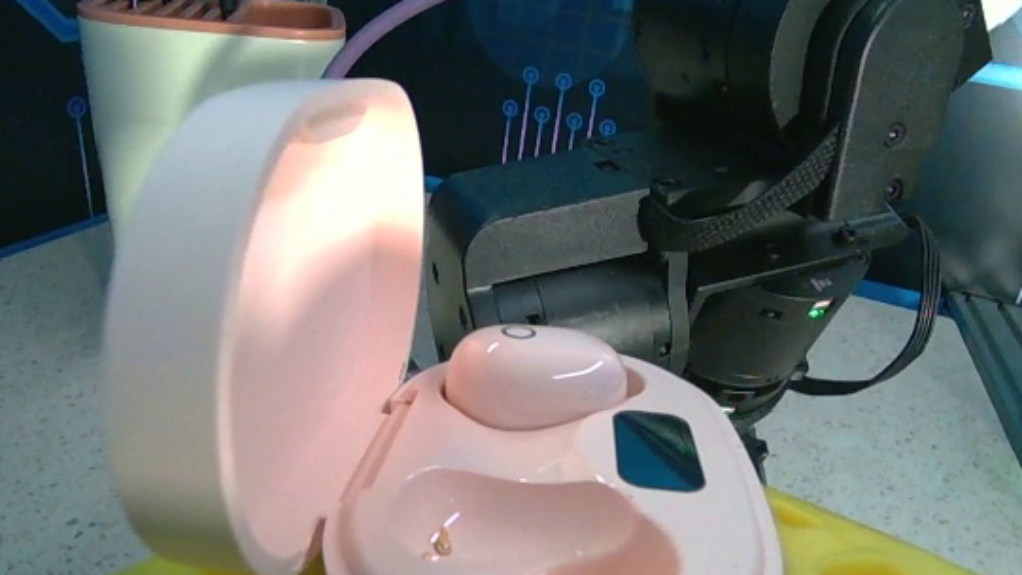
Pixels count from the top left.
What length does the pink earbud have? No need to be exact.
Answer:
2cm
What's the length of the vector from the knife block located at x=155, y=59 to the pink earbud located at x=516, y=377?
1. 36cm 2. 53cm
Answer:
1. 36cm
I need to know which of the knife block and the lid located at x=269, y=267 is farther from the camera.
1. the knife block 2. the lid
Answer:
1. the knife block
